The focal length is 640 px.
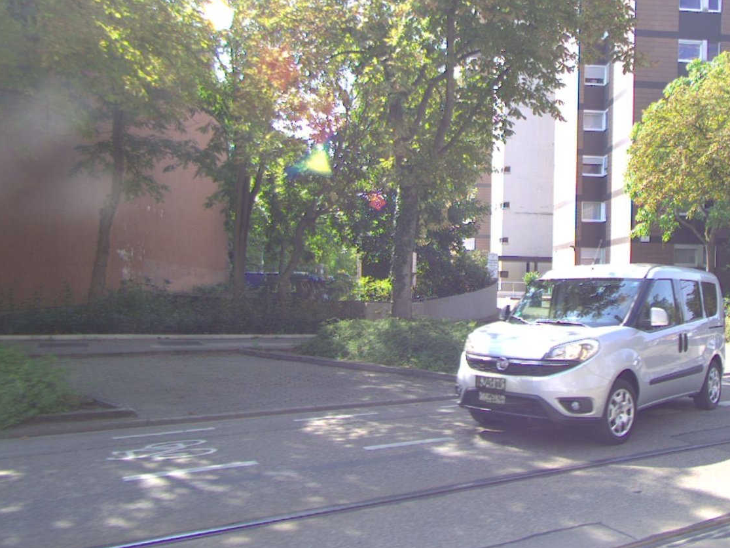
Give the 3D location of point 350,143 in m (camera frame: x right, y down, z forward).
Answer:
(-0.38, -3.74, 19.62)

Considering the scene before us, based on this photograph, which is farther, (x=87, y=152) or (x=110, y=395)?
(x=87, y=152)

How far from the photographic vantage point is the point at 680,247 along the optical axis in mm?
34580

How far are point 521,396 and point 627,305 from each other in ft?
11.1

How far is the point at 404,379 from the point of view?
400 inches

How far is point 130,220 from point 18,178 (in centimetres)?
801

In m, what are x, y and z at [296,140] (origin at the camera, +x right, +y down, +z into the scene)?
(-2.05, -3.94, 20.40)

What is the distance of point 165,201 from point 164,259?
264 cm

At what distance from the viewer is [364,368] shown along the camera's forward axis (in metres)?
11.0

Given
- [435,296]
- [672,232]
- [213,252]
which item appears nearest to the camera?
[435,296]

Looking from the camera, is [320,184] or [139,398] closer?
[139,398]

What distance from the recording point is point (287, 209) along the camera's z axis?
2300 centimetres

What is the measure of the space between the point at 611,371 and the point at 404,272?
25.1 ft

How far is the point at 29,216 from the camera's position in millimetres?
20209

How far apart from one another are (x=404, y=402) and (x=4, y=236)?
14.8m

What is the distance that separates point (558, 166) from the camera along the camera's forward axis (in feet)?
139

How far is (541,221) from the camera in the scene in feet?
168

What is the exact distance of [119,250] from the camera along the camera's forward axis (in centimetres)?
2664

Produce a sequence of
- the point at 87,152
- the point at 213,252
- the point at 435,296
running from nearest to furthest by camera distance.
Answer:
1. the point at 87,152
2. the point at 435,296
3. the point at 213,252

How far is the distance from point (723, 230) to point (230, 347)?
31.0 m

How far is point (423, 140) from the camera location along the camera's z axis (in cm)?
1329

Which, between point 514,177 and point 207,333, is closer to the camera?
point 207,333

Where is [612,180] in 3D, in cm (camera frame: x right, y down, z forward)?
(1462, -532, 3668)
